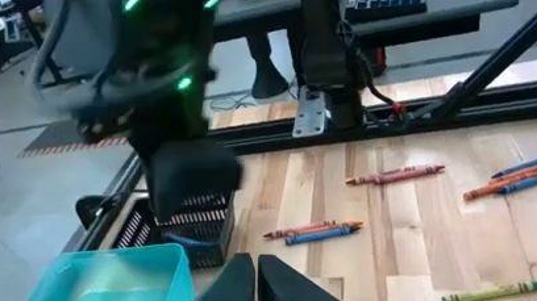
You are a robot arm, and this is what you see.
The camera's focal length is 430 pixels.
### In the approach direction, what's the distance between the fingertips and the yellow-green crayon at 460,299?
Approximately 251 millimetres.

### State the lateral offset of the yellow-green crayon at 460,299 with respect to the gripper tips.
220 millimetres to the right, approximately.

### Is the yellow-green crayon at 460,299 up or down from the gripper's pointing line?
The gripper should go down.

